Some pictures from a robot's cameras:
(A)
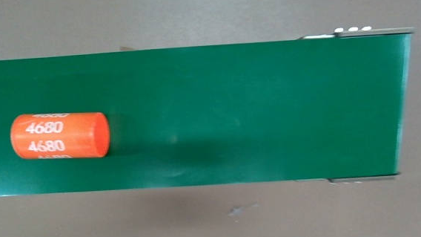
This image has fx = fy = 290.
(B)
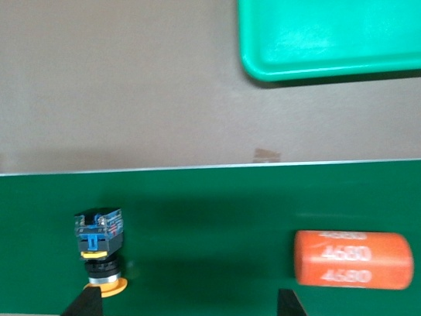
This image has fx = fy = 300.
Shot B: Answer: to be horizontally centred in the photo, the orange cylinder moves left.
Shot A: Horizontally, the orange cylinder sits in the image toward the left.
